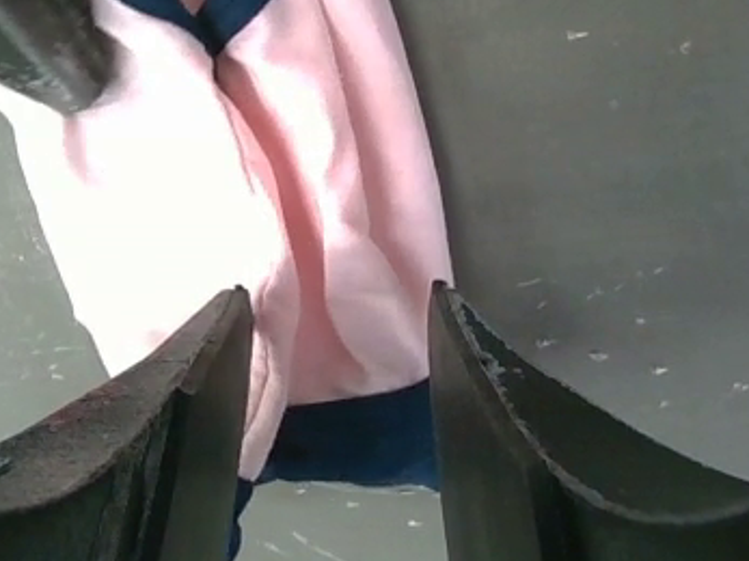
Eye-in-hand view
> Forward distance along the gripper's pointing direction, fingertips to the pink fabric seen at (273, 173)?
Something like 0.9 inches.
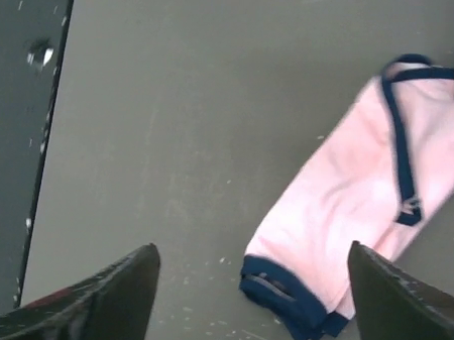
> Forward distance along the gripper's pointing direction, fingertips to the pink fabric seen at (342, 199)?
Something like 3.7 inches.
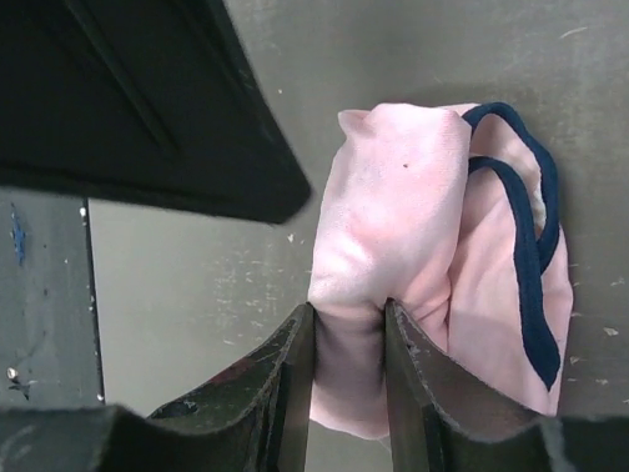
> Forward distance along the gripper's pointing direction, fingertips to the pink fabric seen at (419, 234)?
Something like 0.4 inches.
